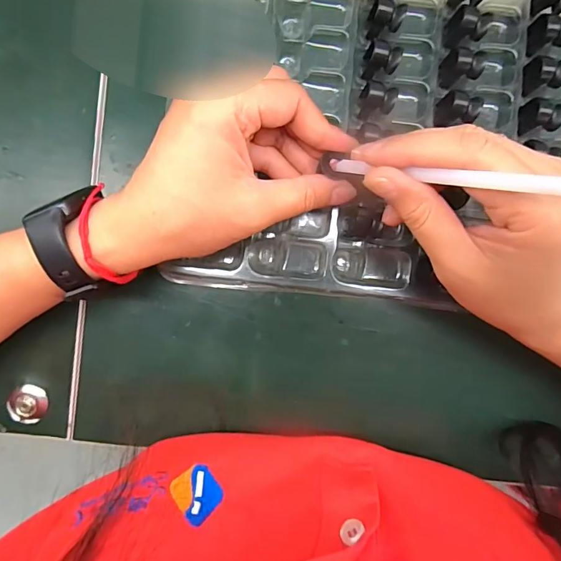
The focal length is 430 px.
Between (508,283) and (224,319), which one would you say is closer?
(508,283)

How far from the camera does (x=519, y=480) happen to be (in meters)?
0.257

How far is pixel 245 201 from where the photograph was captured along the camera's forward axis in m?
0.195

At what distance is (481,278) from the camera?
18.6cm

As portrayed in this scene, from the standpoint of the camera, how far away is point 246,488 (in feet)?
0.741

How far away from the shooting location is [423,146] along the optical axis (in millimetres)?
185

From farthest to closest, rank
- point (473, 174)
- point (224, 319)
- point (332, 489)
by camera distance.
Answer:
point (224, 319)
point (332, 489)
point (473, 174)

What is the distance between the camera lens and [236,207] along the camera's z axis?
19.5cm

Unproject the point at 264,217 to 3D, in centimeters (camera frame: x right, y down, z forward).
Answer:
(-0.8, -3.0, 20.1)

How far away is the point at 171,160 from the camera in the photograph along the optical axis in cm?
18.7

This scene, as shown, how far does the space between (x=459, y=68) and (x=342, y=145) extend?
0.093m

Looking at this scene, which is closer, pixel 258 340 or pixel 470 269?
pixel 470 269

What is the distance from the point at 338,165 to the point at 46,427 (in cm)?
24.3

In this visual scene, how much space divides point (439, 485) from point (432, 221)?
150 millimetres

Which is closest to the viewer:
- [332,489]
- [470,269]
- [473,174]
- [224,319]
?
[473,174]

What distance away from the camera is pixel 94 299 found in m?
0.279

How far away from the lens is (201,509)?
8.33 inches

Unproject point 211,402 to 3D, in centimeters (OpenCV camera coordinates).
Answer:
(-4.5, 7.8, 28.0)

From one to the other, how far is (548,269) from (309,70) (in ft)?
0.563

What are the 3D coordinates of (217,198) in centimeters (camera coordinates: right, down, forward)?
(-2.9, -3.8, 19.2)

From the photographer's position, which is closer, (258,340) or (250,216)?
(250,216)

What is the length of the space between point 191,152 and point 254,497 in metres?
0.171
